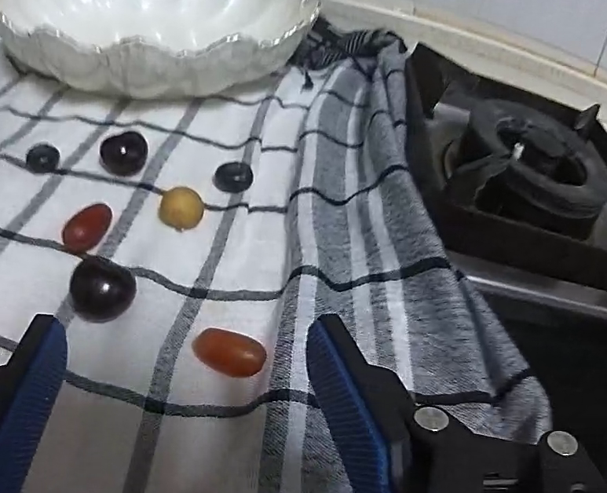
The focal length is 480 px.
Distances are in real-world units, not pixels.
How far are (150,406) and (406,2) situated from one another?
19.22 inches

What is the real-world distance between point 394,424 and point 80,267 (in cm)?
16.2

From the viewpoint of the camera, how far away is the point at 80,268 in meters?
0.20

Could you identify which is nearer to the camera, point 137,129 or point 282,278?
point 282,278

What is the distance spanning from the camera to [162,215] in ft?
0.81

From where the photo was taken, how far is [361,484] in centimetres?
8.1

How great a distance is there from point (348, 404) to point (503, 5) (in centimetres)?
53.2

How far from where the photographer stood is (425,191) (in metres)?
0.25

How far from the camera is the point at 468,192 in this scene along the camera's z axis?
25.0cm

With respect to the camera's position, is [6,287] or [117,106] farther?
[117,106]

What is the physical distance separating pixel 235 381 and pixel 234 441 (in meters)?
0.03

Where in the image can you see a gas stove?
(525, 162)

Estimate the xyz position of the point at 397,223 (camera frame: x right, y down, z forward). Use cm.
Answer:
(4.8, -1.1, 24.4)

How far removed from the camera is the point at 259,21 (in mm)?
436

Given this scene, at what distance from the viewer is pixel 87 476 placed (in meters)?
0.15

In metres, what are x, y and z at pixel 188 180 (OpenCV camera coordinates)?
(-0.069, -0.039, 0.282)

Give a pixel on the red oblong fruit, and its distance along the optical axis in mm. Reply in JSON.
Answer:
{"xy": [231, 352], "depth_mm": 197}

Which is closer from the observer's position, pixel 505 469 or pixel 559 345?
pixel 505 469

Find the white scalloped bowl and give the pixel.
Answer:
(54, 21)

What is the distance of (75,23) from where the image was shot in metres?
0.39

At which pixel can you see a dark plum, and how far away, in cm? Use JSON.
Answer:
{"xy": [103, 292], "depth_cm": 19.2}
